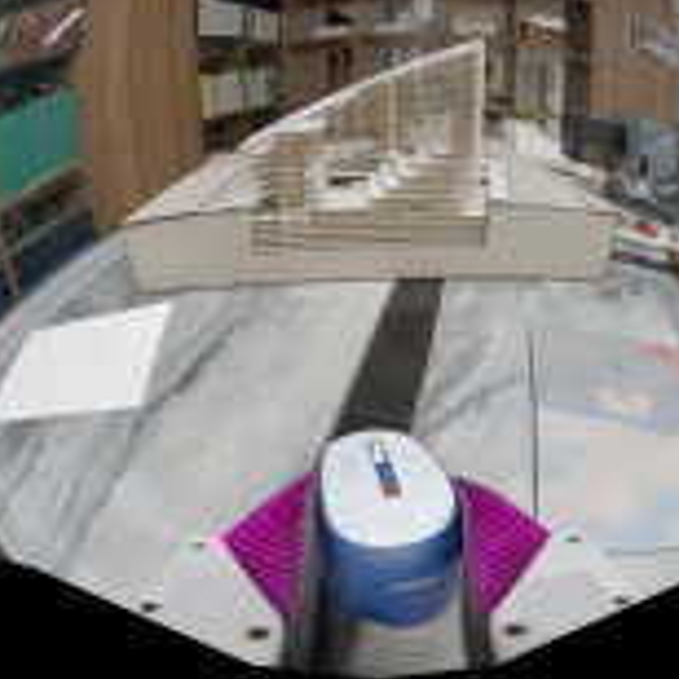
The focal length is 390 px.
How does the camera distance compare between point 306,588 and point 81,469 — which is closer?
point 306,588

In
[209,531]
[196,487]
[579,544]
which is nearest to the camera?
[579,544]

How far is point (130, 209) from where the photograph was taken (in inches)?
55.55

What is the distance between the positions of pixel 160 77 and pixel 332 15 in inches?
115.41

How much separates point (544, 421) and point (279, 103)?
2.966 m

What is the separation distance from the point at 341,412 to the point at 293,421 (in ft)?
0.106

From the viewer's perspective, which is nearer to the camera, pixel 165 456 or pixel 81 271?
pixel 165 456

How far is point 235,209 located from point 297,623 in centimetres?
34.6

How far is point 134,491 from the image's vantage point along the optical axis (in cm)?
20.0

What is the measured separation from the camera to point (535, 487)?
192mm

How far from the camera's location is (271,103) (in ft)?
7.758

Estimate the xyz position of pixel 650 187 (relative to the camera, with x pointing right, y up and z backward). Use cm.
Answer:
(53.6, 26.6, -46.7)

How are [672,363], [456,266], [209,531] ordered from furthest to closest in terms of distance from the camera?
1. [456,266]
2. [672,363]
3. [209,531]

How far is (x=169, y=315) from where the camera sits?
1.172 feet

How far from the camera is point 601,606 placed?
2.05 inches

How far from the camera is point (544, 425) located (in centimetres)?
22.6

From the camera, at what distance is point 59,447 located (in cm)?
22.2

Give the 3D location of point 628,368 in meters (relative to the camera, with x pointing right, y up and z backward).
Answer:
(0.243, -0.026, -0.260)

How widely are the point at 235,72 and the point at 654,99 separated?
2.846 metres

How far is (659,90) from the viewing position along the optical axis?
1497 mm

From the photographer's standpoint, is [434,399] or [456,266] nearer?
[434,399]

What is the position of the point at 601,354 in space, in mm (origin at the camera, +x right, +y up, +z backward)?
(224, -15, -276)

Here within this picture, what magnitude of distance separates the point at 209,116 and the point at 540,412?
2.163 meters
